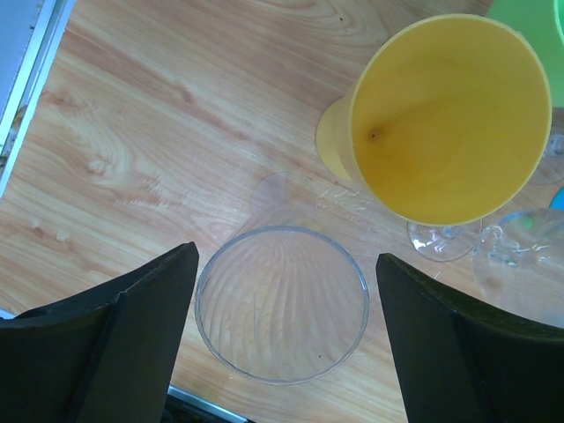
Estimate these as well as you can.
### To slide the yellow cup at (441, 127) horizontally in the image until it touches the green cup at (535, 18), which way does the yellow cup at (441, 127) move, left or right?
Right.

### Cropping steadily from the left border, which object starts losing pixels first: the green cup at (535, 18) or the yellow cup at (441, 127)?
The yellow cup.

